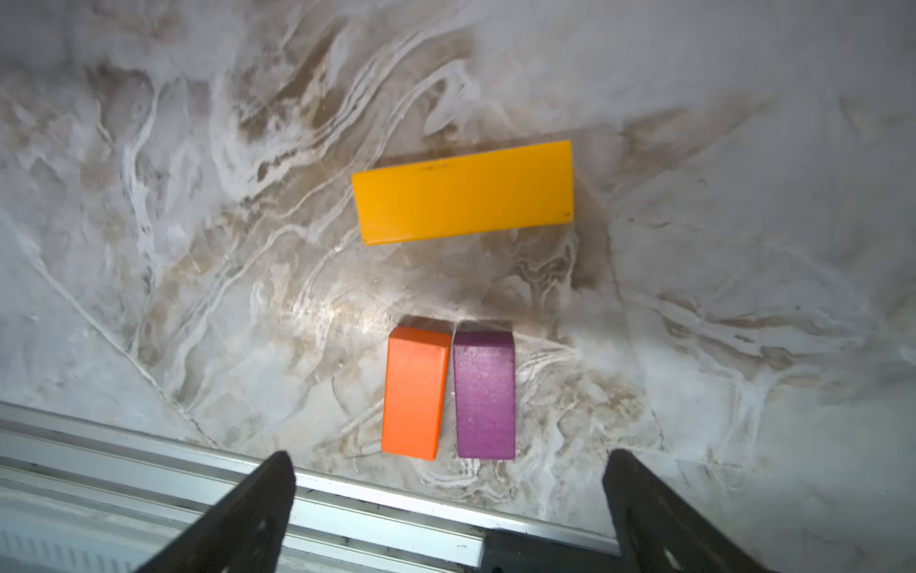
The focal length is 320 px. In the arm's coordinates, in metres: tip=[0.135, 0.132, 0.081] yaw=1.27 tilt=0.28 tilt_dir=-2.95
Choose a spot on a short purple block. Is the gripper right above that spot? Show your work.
Short purple block: at (485, 394)
Going straight down, the gripper lands at: (470, 370)
Error right in the image ≈ 0.008 m
Error up in the image ≈ -0.011 m
Image right, in the arm's axes = (cos(yaw), sin(yaw)) = (cos(1.27), sin(1.27)) = (0.296, 0.955)
Image up, in the arm's axes = (-sin(yaw), cos(yaw)) = (-0.955, 0.296)
Move = error right × image right + error up × image up = 0.008 × (0.296, 0.955) + (-0.011) × (-0.955, 0.296) = (0.013, 0.004) m
Target = tip + move = (0.135, 0.132) + (0.013, 0.004) = (0.148, 0.136) m
Distance to move = √(0.013² + 0.004²) = 0.014 m
Lined up (within 0.02 m)? 0.014 < 0.02, so yes
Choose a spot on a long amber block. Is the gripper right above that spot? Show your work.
Long amber block: at (464, 191)
Going straight down, the gripper lands at: (470, 370)
Error right in the image ≈ -0.004 m
Error up in the image ≈ 0.076 m
Image right, in the arm's axes = (cos(yaw), sin(yaw)) = (cos(1.27), sin(1.27)) = (0.296, 0.955)
Image up, in the arm's axes = (-sin(yaw), cos(yaw)) = (-0.955, 0.296)
Move = error right × image right + error up × image up = -0.004 × (0.296, 0.955) + 0.076 × (-0.955, 0.296) = (-0.074, 0.019) m
Target = tip + move = (0.135, 0.132) + (-0.074, 0.019) = (0.061, 0.151) m
Distance to move = √((-0.074)² + 0.019²) = 0.076 m
Lined up (within 0.02 m)? 0.076 ≥ 0.02, so no
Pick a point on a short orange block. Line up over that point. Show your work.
Short orange block: at (413, 392)
Going straight down, the gripper lands at: (470, 370)
Error right in the image ≈ -0.028 m
Error up in the image ≈ -0.012 m
Image right, in the arm's axes = (cos(yaw), sin(yaw)) = (cos(1.27), sin(1.27)) = (0.296, 0.955)
Image up, in the arm's axes = (-sin(yaw), cos(yaw)) = (-0.955, 0.296)
Move = error right × image right + error up × image up = -0.028 × (0.296, 0.955) + (-0.012) × (-0.955, 0.296) = (0.003, -0.030) m
Target = tip + move = (0.135, 0.132) + (0.003, -0.030) = (0.138, 0.102) m
Distance to move = √(0.003² + (-0.030)²) = 0.030 m
Already lined up (within 0.02 m)? 0.030 ≥ 0.02, so no
